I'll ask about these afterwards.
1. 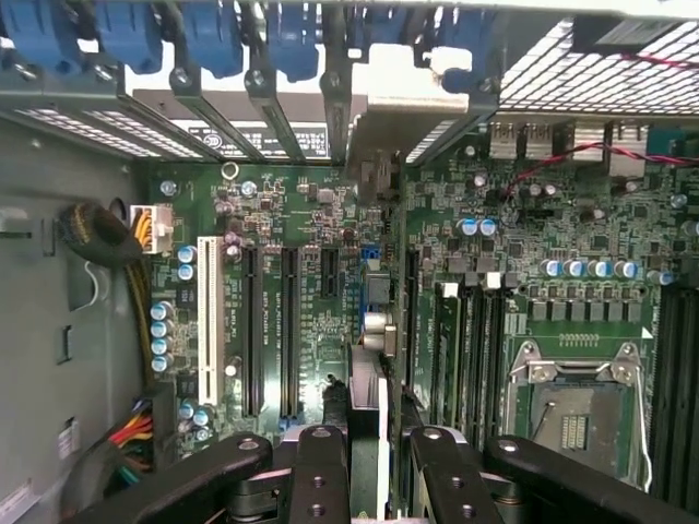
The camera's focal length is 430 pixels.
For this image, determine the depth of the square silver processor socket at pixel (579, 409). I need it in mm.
234 millimeters.
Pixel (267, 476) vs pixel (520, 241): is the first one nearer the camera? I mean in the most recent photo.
Yes.
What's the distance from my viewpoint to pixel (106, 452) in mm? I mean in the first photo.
180 millimeters.
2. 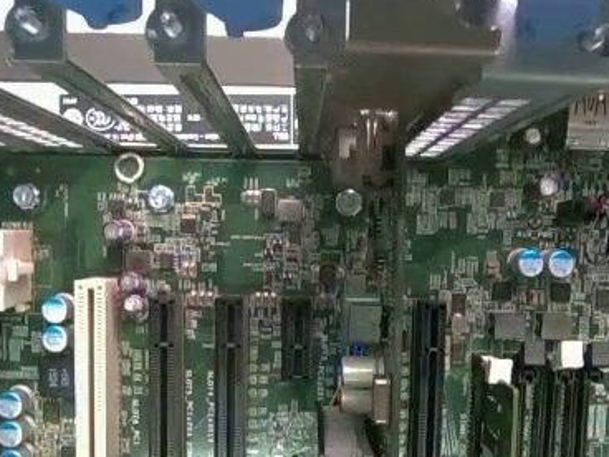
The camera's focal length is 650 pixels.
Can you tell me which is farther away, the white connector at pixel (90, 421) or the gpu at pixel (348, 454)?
The white connector.
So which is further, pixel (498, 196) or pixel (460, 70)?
Pixel (498, 196).
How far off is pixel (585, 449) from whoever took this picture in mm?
200 millimeters.
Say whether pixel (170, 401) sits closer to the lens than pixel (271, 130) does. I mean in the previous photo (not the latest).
No.
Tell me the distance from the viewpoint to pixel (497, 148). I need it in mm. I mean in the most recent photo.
205 millimeters.
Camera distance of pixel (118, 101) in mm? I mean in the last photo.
130 millimeters.
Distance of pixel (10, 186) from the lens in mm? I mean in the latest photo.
205 millimeters.
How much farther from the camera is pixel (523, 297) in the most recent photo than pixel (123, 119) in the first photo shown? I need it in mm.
66 millimeters.
